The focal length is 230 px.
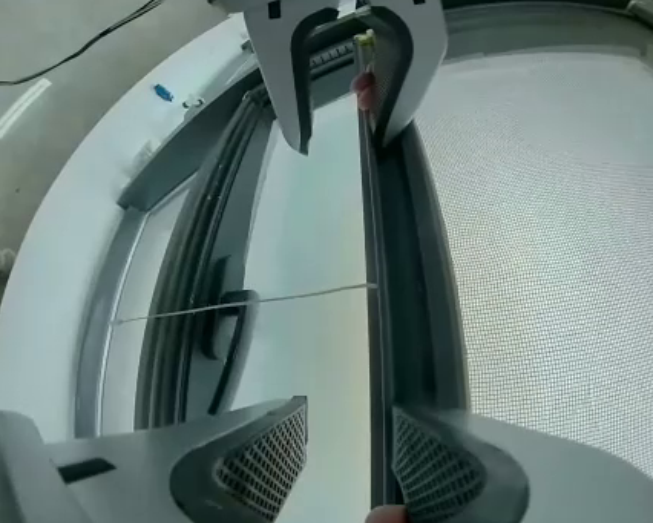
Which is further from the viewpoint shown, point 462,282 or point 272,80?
point 462,282

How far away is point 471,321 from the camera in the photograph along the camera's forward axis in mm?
159

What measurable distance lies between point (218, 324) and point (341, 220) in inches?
6.82

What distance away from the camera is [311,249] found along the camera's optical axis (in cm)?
24.8

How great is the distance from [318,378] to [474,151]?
0.913 feet

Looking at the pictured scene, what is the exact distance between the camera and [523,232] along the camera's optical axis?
0.162m

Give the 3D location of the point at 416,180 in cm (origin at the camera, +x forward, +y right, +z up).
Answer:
(13.4, 5.4, 5.1)

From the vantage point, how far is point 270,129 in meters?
0.413

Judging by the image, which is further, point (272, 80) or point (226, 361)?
point (226, 361)

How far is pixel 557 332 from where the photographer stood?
0.417ft

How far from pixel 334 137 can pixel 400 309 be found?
0.301 metres

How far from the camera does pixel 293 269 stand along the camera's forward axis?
0.251 m

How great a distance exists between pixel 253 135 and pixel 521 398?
1.548 ft

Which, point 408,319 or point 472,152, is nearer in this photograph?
point 408,319

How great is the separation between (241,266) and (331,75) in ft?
1.152

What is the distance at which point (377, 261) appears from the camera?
0.122m

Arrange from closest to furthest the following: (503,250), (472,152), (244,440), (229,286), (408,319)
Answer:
1. (244,440)
2. (408,319)
3. (503,250)
4. (472,152)
5. (229,286)

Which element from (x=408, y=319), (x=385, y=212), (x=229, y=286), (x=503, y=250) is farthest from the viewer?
(x=229, y=286)

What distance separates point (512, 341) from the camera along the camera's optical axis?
139mm

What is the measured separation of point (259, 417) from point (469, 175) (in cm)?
25.9

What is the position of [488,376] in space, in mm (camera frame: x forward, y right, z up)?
(138, 122, -85)

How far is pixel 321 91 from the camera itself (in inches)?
14.70

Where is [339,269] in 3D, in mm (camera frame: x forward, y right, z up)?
(220, 12, -7)
